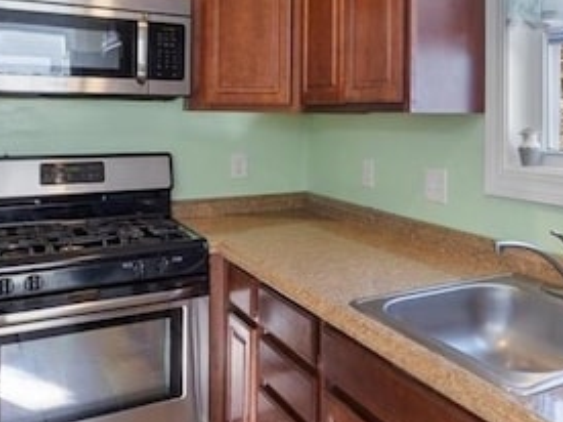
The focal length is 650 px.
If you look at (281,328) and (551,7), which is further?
(281,328)

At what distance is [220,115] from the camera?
10.3ft

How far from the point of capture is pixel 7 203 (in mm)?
2802

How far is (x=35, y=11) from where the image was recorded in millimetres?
2509

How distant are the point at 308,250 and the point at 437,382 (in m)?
1.08

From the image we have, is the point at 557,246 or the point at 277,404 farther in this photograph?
the point at 277,404

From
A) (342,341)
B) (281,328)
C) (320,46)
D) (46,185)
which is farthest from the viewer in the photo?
(46,185)

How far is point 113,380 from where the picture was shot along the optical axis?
95.2 inches

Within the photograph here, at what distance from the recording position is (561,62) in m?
1.82

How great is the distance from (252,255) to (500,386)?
4.08 feet

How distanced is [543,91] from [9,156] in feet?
6.75

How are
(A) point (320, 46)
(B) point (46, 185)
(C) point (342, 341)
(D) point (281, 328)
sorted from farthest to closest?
(B) point (46, 185)
(A) point (320, 46)
(D) point (281, 328)
(C) point (342, 341)

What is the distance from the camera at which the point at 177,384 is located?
2495 millimetres

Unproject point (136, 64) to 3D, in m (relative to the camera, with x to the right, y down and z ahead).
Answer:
(-0.53, -0.57, 2.64)

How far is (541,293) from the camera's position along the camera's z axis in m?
1.63

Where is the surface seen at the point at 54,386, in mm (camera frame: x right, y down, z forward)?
(-689, 545, 2349)

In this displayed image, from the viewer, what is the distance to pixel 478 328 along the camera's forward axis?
1722 mm

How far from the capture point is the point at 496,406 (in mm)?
1064

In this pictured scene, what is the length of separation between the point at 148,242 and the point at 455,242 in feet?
3.52

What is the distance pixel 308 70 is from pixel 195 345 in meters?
1.08

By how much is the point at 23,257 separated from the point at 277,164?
130cm

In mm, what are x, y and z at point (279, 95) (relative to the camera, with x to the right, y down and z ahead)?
(2, -460, 2618)

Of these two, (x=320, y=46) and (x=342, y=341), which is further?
(x=320, y=46)
